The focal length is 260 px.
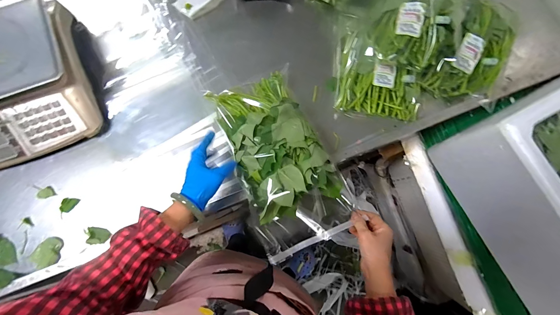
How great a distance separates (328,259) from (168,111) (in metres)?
1.09

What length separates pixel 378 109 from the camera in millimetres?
624

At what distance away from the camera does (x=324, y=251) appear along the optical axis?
1359 millimetres

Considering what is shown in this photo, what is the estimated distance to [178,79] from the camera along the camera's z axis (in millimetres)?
665

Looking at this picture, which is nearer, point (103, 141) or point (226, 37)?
point (103, 141)

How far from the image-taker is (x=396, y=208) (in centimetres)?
111.8

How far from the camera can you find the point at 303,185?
48.2 cm

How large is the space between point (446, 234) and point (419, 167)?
0.671ft

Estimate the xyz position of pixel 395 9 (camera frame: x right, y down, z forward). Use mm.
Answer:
(251, -321, 574)

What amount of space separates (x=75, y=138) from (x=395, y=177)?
1.08 meters

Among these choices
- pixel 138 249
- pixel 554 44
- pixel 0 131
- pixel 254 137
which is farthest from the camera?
pixel 554 44

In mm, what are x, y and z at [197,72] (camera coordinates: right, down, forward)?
(-209, -214, 667)

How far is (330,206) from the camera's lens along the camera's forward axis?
53.09 inches

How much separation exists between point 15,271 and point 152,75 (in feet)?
1.75

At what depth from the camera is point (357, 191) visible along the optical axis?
1410 millimetres

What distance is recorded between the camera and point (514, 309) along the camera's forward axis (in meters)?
0.70

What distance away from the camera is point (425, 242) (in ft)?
3.44

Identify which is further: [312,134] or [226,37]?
[226,37]

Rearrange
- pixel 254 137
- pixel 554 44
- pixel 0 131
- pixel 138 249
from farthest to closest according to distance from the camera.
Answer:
pixel 554 44
pixel 0 131
pixel 254 137
pixel 138 249

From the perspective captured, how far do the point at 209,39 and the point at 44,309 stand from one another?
63.5 centimetres

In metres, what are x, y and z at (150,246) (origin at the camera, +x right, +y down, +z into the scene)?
(-0.200, 0.138, 0.408)

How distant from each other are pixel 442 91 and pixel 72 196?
0.93 m

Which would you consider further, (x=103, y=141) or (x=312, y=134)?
(x=103, y=141)
